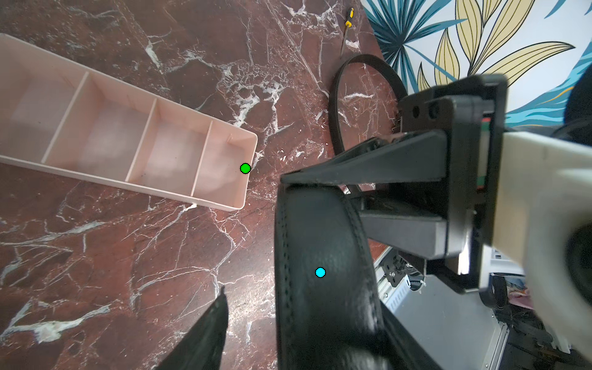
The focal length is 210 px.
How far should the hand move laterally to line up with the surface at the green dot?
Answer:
left: 3.5 inches
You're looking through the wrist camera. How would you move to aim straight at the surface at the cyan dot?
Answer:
right: 0.4 inches, up: 1.0 inches
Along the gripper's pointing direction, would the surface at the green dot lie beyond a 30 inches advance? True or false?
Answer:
false
